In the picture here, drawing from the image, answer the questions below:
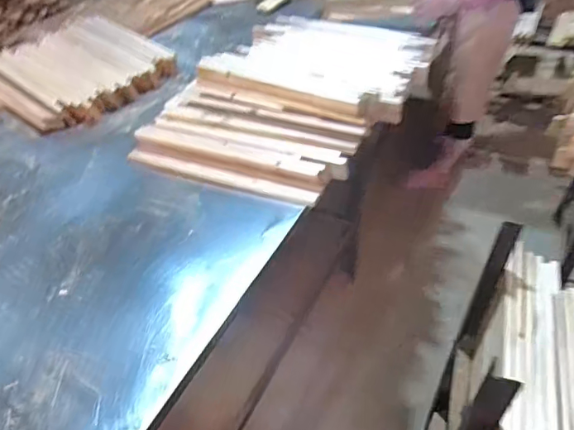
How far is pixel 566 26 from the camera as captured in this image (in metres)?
2.114

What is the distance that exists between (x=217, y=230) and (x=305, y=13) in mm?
1253

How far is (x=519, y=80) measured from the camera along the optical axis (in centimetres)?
223.4

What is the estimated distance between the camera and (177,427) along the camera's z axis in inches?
49.07

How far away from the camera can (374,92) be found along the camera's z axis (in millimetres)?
1157

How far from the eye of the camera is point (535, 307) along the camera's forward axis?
0.853 metres

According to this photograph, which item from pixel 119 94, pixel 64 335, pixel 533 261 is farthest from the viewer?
pixel 119 94

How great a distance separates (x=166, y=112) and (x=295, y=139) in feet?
1.161

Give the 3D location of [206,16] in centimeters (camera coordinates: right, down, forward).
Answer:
(-30.9, -76.0, 185.4)

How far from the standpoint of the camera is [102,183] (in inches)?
44.37

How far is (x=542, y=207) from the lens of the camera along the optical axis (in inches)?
79.92

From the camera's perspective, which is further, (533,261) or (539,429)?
(533,261)

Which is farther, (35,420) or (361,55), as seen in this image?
(361,55)

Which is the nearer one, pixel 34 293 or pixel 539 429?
pixel 539 429

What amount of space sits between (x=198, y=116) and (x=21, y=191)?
17.61 inches

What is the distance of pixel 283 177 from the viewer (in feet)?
3.465

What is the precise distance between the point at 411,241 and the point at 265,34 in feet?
3.222

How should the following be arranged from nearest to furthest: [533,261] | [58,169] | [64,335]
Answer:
[64,335], [533,261], [58,169]

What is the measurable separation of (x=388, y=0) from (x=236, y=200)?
1.063m

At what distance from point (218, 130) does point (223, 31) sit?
2.448 ft

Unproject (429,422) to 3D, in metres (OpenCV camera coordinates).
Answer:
(0.380, 0.555, 1.289)

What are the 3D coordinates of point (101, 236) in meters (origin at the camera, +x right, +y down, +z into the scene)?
(-0.382, 0.045, 0.995)

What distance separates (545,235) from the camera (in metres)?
1.963
